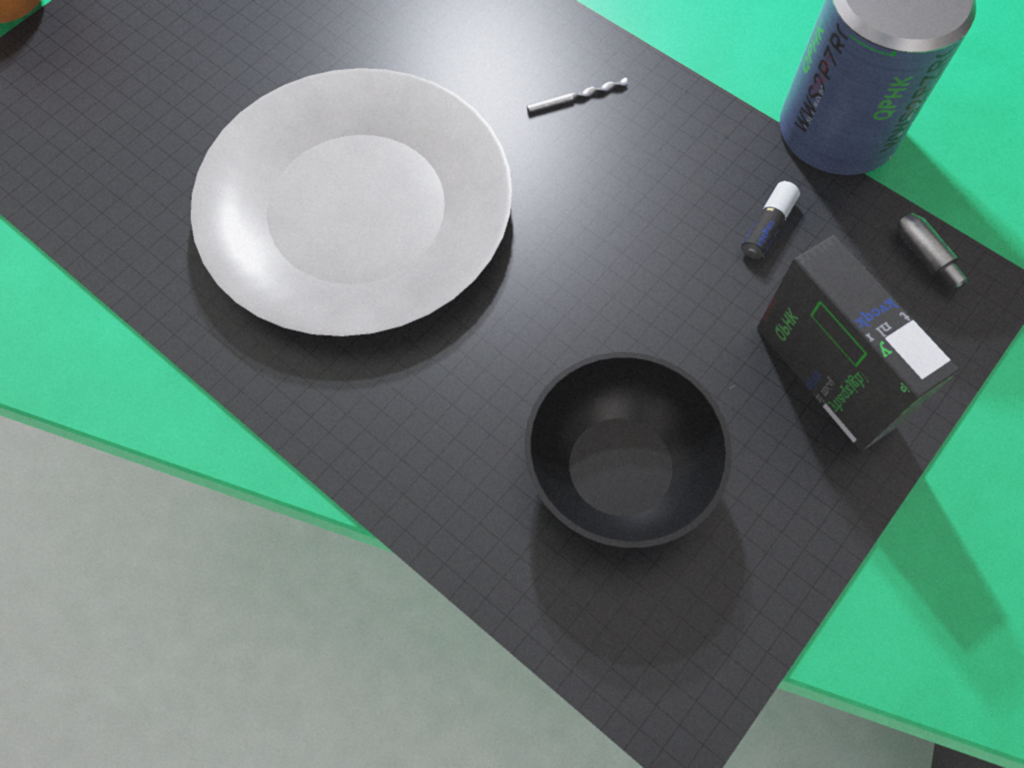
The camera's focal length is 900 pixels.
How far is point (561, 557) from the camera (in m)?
0.457
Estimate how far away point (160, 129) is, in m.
0.566
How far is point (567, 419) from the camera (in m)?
0.474
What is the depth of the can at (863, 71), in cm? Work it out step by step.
Actual size ≈ 7.2 cm
Edge pixels: (805, 48), (928, 97)
Size in the image = √((928 - 805)² + (97 - 48)²) = 132 px
Depth = focal length · actual size / size in the image = 900 · 7.2 / 132 = 49.1 cm
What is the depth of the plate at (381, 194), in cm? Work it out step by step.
Actual size ≈ 18.6 cm
Edge pixels: (195, 240), (507, 163)
Size in the image = √((507 - 195)² + (240 - 163)²) = 321 px
Depth = focal length · actual size / size in the image = 900 · 18.6 / 321 = 52.1 cm
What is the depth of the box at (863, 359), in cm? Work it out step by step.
Actual size ≈ 9.0 cm
Edge pixels: (786, 274), (912, 413)
Size in the image = √((912 - 786)² + (413 - 274)²) = 188 px
Depth = focal length · actual size / size in the image = 900 · 9.0 / 188 = 43.1 cm
